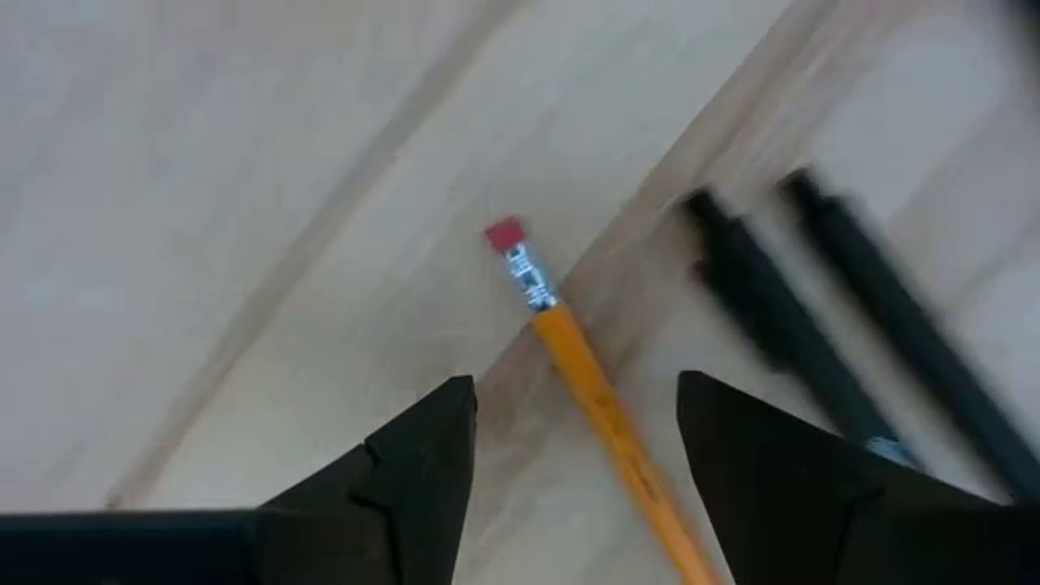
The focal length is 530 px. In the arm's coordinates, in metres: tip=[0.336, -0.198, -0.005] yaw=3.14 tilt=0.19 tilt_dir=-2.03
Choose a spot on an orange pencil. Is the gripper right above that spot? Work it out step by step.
Orange pencil: at (593, 382)
Going straight down, the gripper lands at: (573, 389)
Offset right in the image ≈ 0.004 m
Offset up in the image ≈ 0.002 m
Image right, in the arm's axes = (cos(yaw), sin(yaw)) = (cos(3.14), sin(3.14)) = (-1.000, 0.002)
Image up, in the arm's axes = (-sin(yaw), cos(yaw)) = (-0.002, -1.000)
Move = offset right × image right + offset up × image up = 0.004 × (-1.000, 0.002) + 0.002 × (-0.002, -1.000) = (-0.004, -0.002) m
Target = tip + move = (0.336, -0.198) + (-0.004, -0.002) = (0.332, -0.200) m
Length of the move = √((-0.004)² + (-0.002)²) = 0.004 m
Lined up (within 0.02 m)? 0.004 < 0.02, so yes
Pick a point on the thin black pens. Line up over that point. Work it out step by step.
Thin black pens: at (780, 327)
Going straight down, the gripper lands at: (573, 389)
Offset right in the image ≈ 0.042 m
Offset up in the image ≈ 0.013 m
Image right, in the arm's axes = (cos(yaw), sin(yaw)) = (cos(3.14), sin(3.14)) = (-1.000, 0.002)
Image up, in the arm's axes = (-sin(yaw), cos(yaw)) = (-0.002, -1.000)
Move = offset right × image right + offset up × image up = 0.042 × (-1.000, 0.002) + 0.013 × (-0.002, -1.000) = (-0.042, -0.013) m
Target = tip + move = (0.336, -0.198) + (-0.042, -0.013) = (0.294, -0.211) m
Length of the move = √((-0.042)² + (-0.013)²) = 0.044 m
Lined up before moving (within 0.02 m)? 0.044 ≥ 0.02, so no
